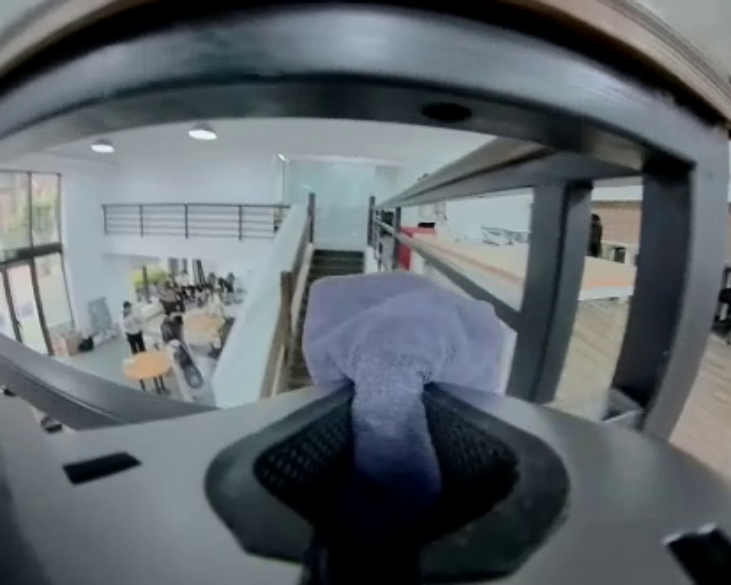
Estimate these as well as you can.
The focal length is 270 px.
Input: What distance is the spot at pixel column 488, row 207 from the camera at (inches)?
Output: 226.9 inches
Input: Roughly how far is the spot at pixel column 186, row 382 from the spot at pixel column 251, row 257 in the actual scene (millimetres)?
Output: 3170 millimetres
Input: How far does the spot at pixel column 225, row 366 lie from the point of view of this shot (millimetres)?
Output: 2575 millimetres
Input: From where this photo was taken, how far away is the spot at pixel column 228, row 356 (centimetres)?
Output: 265.4 centimetres
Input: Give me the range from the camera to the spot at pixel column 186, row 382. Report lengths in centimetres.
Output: 457.0 centimetres
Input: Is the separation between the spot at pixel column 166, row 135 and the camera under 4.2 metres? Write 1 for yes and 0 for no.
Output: 0
